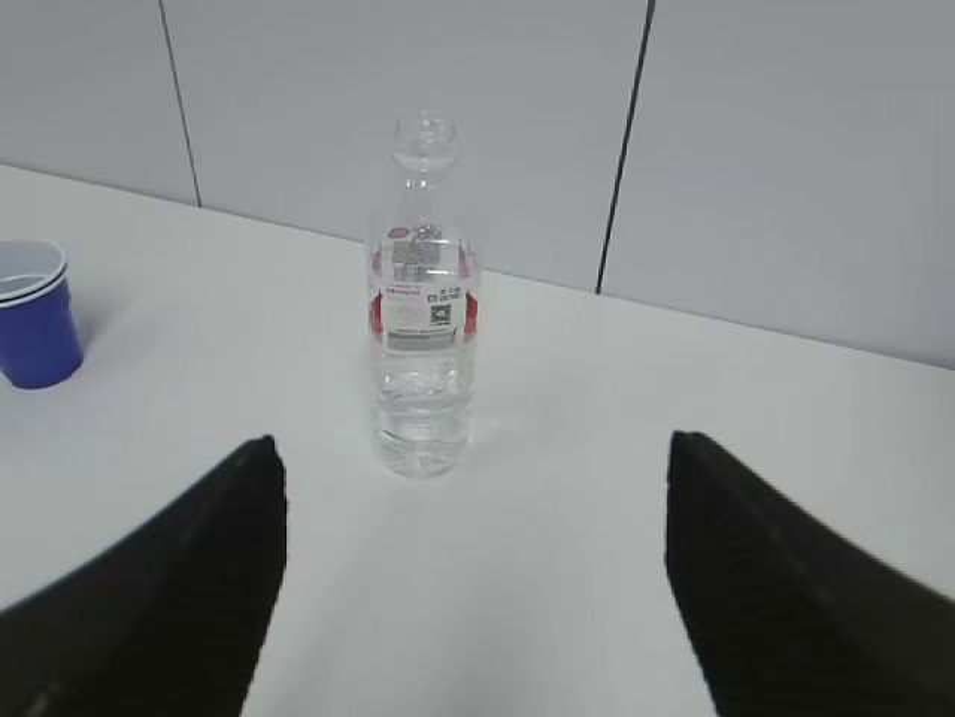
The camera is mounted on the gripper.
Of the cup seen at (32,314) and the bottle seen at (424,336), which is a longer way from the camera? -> the cup
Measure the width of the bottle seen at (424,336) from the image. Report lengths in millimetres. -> 56 millimetres
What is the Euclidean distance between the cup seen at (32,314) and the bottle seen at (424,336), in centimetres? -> 28.2 centimetres
